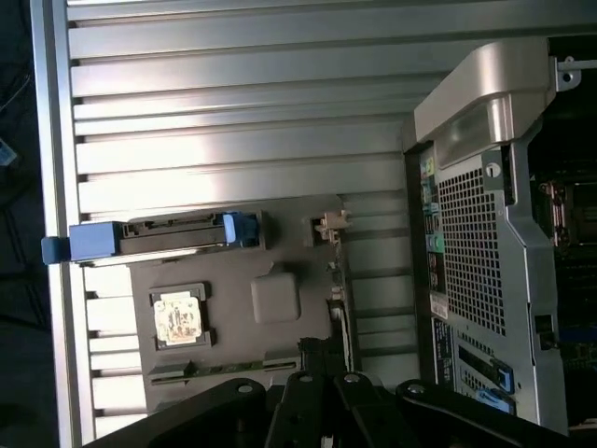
What depth does the camera see the holder @ (280, 243) at? Measure in metres. Just the number. 0.363
Give me the range from the camera to the ram stick @ (219, 366). Measure in metres. Just the number. 0.361
How much is the distance from the open computer case @ (484, 251) to the ram stick @ (219, 366)? Measure in metres. Just the number. 0.262
